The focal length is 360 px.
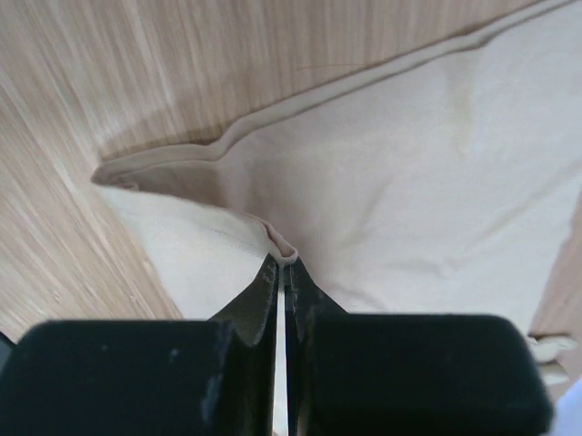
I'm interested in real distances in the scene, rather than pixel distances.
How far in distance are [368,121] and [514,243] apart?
0.201 meters

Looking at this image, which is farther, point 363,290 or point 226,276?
point 363,290

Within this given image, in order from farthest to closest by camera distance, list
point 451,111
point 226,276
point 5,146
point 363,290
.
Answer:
1. point 363,290
2. point 226,276
3. point 451,111
4. point 5,146

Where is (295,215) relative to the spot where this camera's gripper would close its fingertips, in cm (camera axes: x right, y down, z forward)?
(0.5, -2.1, 9.1)

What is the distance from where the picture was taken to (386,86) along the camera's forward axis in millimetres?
195

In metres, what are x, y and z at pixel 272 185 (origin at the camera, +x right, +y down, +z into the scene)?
(-0.012, -0.021, 0.221)

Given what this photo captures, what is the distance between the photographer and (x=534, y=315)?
16.23 inches

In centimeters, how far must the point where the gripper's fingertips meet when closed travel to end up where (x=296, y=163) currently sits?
8.5

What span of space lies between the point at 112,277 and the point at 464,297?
1.043ft

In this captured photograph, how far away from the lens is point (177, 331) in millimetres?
34

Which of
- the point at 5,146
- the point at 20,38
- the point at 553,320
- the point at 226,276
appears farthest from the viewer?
the point at 553,320

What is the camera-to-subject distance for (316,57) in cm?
17.9

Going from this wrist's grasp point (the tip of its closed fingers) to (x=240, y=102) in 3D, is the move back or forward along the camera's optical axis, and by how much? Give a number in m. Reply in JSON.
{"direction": "forward", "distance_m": 0.036}

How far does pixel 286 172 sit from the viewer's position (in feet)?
0.716

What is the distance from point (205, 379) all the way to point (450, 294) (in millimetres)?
356

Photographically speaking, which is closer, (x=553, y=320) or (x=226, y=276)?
(x=226, y=276)

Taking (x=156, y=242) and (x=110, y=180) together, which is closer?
(x=110, y=180)

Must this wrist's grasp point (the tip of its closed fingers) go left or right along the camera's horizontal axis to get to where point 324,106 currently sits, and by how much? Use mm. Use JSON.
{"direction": "right", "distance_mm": 21}

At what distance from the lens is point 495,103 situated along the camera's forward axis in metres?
0.215

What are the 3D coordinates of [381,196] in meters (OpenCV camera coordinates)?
(0.062, -0.016, 0.246)

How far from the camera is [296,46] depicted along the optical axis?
173mm

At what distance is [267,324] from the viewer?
83mm

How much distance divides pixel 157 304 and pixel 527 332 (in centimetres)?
43.9

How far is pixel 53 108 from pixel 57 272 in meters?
0.115

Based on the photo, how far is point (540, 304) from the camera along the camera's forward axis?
0.399m

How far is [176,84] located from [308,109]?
0.226 feet

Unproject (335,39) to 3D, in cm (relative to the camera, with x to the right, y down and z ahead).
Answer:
(2.1, -8.9, 17.5)
